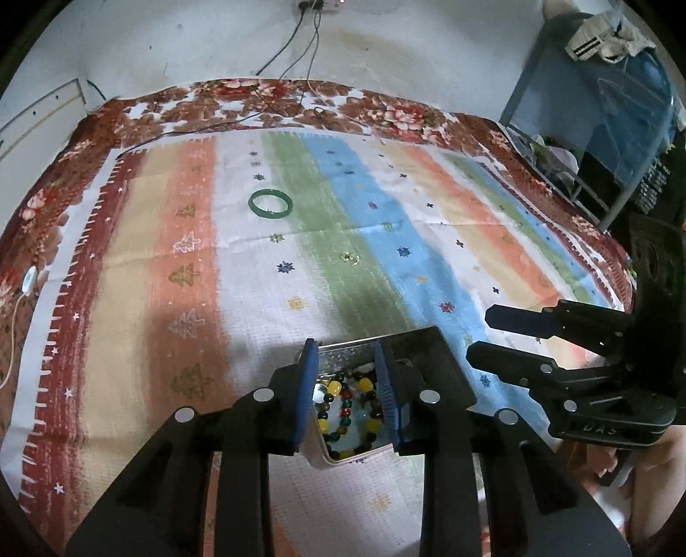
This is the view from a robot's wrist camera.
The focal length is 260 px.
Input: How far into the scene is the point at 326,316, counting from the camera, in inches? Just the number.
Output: 11.9
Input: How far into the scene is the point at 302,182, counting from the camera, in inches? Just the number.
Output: 18.7
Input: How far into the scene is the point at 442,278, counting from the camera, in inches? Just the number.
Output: 15.3
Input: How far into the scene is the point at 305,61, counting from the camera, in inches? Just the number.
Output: 29.8
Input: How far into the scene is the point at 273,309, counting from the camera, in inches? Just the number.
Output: 11.4
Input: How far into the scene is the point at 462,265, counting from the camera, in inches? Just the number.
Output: 16.8
